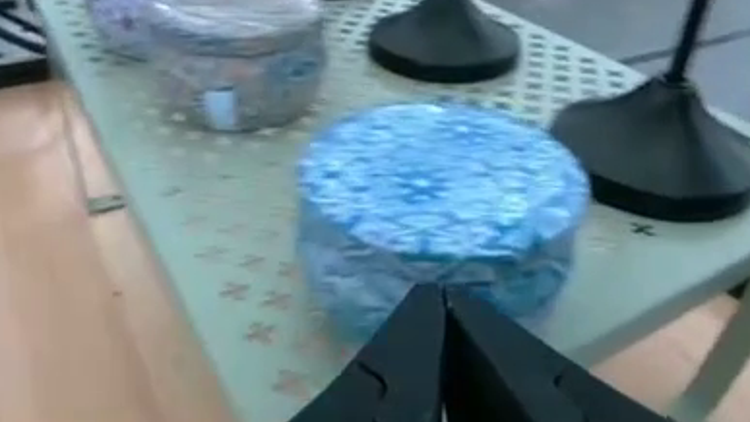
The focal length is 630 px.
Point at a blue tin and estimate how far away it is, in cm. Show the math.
Position in the image: (442, 213)
Endpoints: (300, 227), (588, 211)
Span in pixels = sqrt((588 - 300)^2 + (227 - 211)^2) = 288 px
Real span ≈ 5.6 cm
Distance from the camera = focal length * real span / span in pixels = 630 * 5.6 / 288 = 12.2 cm
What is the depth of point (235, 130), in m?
0.212
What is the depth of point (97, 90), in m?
0.240
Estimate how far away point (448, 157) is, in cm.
13.2
